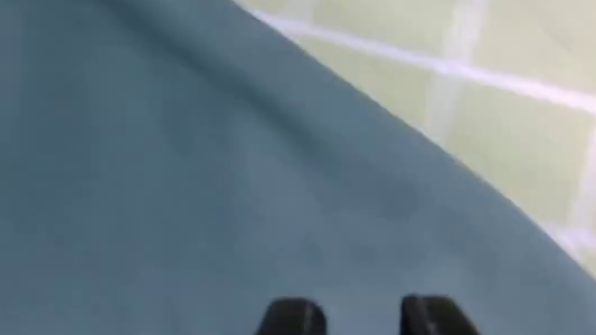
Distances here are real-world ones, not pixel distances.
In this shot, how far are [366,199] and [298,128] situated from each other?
2.7 centimetres

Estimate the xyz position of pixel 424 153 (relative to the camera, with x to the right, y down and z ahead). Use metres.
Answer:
(0.035, -0.004, 0.276)

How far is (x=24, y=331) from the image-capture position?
0.913 ft

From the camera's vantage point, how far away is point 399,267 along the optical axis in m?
0.276

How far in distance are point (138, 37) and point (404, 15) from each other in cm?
7.3

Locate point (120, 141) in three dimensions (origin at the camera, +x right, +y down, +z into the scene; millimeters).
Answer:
(-48, -7, 278)

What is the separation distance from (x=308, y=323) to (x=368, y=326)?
0.566 feet

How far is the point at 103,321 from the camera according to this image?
0.278 meters

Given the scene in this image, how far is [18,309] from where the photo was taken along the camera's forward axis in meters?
0.278

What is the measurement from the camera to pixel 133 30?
27.7 centimetres

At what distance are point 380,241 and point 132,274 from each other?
0.068 m

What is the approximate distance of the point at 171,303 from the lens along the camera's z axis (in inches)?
10.92

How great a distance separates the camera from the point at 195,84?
277 millimetres

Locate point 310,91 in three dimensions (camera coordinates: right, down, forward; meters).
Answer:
(0.003, -0.021, 0.276)

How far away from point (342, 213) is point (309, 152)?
19 mm

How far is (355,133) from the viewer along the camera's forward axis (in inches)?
10.87

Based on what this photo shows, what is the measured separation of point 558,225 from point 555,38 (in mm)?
51

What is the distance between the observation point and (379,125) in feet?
0.906
